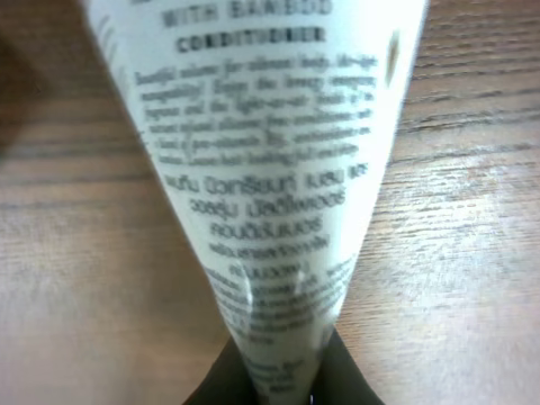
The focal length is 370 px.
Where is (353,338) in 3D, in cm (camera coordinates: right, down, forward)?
(3.9, 6.2, 16.7)

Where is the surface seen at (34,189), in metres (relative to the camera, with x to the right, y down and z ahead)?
(-0.080, -0.004, 0.126)

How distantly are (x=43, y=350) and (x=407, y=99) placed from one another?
7.29 inches

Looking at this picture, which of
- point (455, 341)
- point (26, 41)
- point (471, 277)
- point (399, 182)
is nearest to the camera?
point (26, 41)

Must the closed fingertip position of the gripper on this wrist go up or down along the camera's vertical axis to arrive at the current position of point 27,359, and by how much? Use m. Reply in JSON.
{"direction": "down", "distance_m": 0.038}

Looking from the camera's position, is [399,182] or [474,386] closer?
[399,182]

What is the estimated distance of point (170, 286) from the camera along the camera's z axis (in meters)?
0.15

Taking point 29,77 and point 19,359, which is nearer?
point 29,77

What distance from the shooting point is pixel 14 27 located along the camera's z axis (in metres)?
0.10

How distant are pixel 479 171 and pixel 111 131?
12.2 centimetres

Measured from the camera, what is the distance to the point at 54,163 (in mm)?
121

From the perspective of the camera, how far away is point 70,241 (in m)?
0.14

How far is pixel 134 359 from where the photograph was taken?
0.567 ft

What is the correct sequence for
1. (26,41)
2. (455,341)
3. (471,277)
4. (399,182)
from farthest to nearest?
(455,341)
(471,277)
(399,182)
(26,41)

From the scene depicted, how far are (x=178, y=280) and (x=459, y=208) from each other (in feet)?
0.36

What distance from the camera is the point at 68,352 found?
0.557ft

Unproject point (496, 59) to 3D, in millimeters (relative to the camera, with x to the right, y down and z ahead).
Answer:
(67, -42, 104)

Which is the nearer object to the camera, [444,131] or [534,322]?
[444,131]

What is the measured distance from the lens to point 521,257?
14.3 centimetres

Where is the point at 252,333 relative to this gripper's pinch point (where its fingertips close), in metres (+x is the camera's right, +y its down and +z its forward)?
(-0.006, -0.011, -0.030)

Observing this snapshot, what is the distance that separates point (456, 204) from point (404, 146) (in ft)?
0.11

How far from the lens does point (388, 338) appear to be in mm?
167

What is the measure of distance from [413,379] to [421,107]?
14.3 centimetres

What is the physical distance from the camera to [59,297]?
152mm

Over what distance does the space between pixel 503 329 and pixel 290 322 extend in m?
0.15

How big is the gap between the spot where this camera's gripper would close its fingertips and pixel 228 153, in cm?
5.8

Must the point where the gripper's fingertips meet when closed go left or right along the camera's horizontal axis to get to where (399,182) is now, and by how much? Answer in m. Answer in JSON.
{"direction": "right", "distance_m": 0.042}
